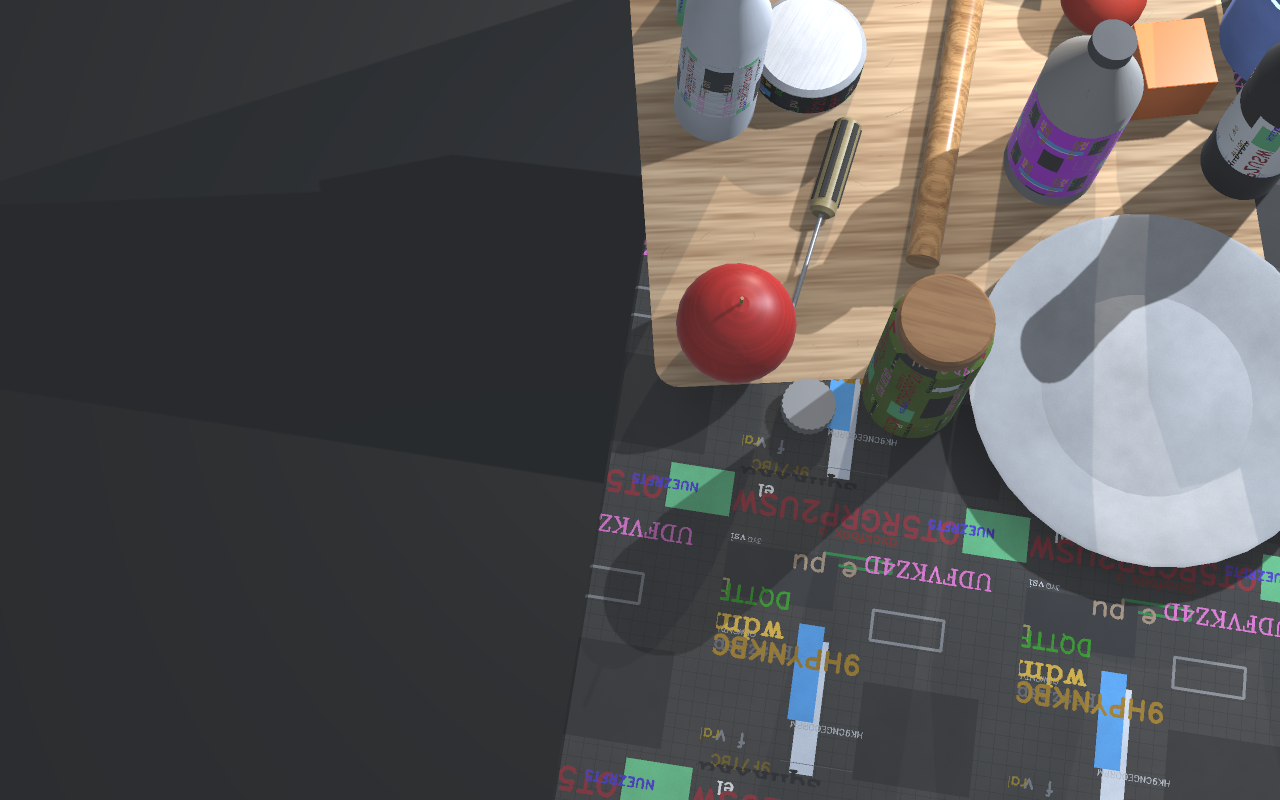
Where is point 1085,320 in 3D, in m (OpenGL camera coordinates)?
(0.321, 0.057, -1.498)

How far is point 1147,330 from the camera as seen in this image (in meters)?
1.497

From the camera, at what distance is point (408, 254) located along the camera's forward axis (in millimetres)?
2274

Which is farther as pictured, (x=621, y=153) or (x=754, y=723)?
(x=621, y=153)

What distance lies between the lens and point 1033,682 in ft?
4.650

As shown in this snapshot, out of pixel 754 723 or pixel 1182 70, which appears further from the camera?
pixel 1182 70

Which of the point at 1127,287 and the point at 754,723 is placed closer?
the point at 754,723

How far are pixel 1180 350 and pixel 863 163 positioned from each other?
0.266 meters

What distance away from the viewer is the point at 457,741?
210.8 centimetres

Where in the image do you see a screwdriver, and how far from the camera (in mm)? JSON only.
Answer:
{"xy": [831, 180], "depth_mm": 1508}

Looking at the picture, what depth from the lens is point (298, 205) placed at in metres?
2.287

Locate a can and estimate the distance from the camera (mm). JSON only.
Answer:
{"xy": [812, 56], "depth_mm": 1522}

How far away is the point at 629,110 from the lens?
7.673 ft

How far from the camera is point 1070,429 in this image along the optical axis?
1471 millimetres

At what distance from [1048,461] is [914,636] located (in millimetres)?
158

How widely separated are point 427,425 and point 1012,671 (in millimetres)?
941

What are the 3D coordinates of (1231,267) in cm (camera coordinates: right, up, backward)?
(42.7, 9.6, -150.1)

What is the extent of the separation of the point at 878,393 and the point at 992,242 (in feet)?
0.569

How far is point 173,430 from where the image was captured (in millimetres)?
2200
